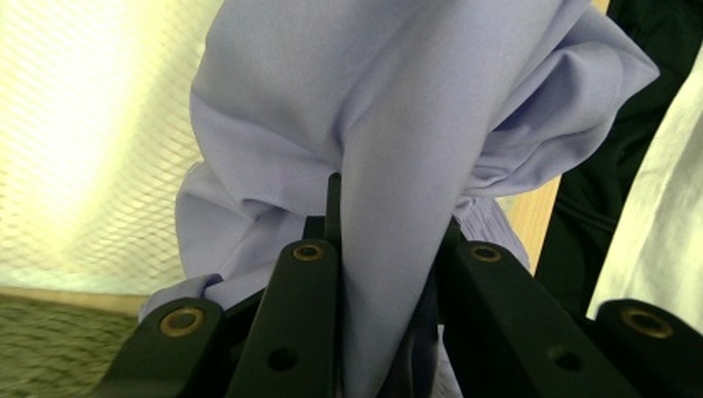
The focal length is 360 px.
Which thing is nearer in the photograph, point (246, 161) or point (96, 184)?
point (246, 161)

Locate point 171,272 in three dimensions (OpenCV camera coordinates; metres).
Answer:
(-0.113, 0.046, 0.225)

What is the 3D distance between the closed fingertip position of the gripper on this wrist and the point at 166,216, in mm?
164

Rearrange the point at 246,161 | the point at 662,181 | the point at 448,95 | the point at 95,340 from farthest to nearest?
the point at 662,181, the point at 95,340, the point at 246,161, the point at 448,95

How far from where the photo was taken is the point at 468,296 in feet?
0.222

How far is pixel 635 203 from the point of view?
0.857 ft

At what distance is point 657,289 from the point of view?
0.257 m

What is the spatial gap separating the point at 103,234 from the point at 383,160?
212 mm

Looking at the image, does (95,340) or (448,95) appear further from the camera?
(95,340)

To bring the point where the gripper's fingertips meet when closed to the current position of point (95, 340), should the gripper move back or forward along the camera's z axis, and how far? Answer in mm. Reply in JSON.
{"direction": "forward", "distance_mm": 81}

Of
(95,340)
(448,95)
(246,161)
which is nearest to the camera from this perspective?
(448,95)

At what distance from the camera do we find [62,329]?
0.196m

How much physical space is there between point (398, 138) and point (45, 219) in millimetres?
236

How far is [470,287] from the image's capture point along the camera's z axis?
0.220 feet

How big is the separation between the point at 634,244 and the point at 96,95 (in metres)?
0.369

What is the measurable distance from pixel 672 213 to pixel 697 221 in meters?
0.015

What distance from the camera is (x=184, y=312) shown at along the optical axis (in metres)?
0.062

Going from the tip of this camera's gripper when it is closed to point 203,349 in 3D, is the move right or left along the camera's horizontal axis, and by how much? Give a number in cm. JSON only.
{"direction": "left", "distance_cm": 3.2}

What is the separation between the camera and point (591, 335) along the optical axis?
2.46 inches

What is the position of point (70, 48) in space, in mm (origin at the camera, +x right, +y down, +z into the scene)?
(-159, -85, 202)

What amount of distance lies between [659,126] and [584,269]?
0.118 meters

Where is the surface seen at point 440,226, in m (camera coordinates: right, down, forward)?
(0.019, 0.006, 0.078)

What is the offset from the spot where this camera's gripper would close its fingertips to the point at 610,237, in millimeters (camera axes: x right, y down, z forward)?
(187, 27, 160)

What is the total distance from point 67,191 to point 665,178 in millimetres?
397

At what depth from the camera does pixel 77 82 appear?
0.204 meters

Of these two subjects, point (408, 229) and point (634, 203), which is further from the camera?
point (634, 203)

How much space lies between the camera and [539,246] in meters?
0.245
